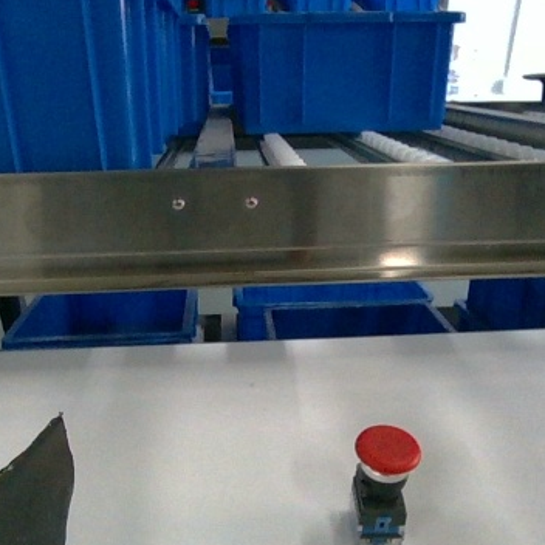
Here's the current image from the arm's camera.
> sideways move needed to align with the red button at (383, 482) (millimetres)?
58 to the right
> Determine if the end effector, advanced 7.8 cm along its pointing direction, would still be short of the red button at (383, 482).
yes
